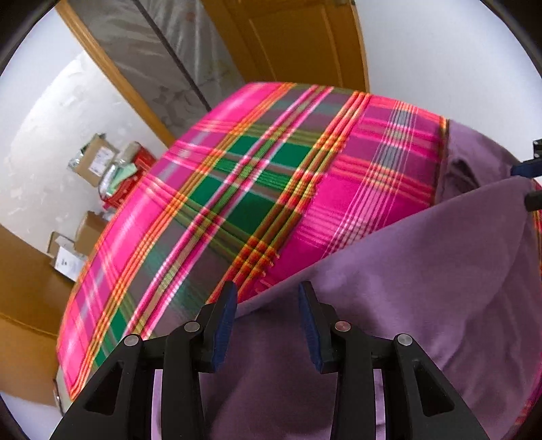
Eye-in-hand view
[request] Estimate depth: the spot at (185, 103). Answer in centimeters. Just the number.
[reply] 117.5
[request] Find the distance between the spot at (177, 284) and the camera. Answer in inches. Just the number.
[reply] 7.6
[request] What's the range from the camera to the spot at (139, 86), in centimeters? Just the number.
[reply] 86.1
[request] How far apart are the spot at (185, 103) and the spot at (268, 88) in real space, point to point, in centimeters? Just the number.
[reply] 120.8
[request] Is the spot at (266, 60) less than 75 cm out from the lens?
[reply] no
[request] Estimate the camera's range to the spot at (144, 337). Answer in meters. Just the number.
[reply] 0.178
